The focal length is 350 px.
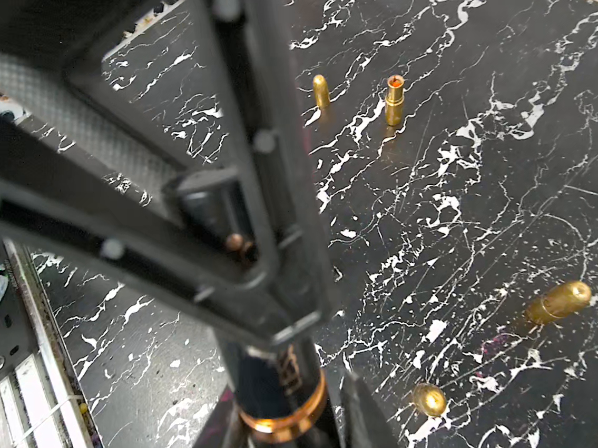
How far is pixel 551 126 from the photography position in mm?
368

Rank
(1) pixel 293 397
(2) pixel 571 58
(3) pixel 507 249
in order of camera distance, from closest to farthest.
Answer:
(1) pixel 293 397 → (3) pixel 507 249 → (2) pixel 571 58

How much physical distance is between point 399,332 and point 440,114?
0.232 m

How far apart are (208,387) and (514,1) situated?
1.825ft

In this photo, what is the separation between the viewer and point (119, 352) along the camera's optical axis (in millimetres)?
367

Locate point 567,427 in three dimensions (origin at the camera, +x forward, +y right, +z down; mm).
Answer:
(278, 200, 140)

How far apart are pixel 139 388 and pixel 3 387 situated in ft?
0.510

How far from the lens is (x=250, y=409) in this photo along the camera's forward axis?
7.4 cm

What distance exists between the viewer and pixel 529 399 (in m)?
0.289

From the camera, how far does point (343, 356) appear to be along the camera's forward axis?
32.6 centimetres

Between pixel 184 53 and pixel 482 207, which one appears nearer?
pixel 482 207

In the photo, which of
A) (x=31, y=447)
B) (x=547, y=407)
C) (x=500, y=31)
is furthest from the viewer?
(x=500, y=31)

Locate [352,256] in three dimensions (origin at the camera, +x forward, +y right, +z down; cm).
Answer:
(35.8, 5.3, 2.8)

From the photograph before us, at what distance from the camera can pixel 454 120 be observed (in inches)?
15.44

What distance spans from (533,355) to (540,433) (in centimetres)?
5.1

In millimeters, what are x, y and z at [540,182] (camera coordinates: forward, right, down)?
(349, 238, -39)

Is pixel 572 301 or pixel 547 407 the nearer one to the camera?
pixel 572 301

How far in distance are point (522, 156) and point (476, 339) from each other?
182 mm

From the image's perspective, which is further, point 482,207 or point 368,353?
point 482,207

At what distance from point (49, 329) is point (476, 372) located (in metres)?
0.432

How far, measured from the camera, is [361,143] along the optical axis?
40.5 centimetres

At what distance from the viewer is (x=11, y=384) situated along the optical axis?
0.378 m

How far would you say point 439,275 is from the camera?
0.335 metres
